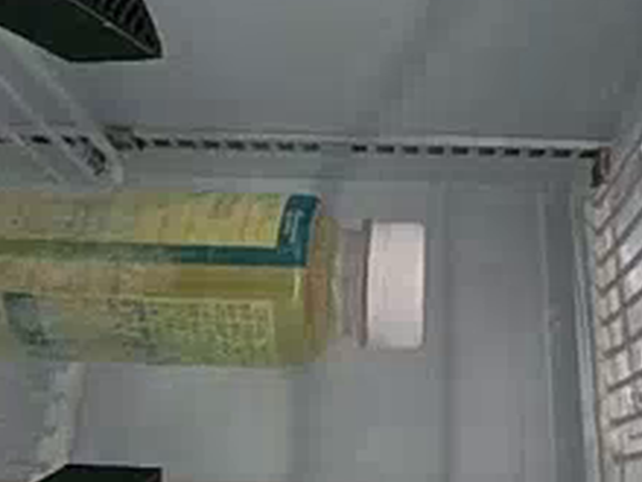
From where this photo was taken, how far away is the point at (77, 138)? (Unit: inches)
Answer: Depth: 14.2 inches.
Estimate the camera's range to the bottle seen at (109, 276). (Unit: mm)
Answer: The depth is 188 millimeters.
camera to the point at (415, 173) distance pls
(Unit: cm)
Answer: 37.2 centimeters or so.
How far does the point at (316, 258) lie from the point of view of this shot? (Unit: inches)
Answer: Close to 7.3 inches.
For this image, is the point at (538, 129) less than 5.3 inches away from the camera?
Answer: No
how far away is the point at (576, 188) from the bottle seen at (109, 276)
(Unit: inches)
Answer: They're about 10.6 inches apart.
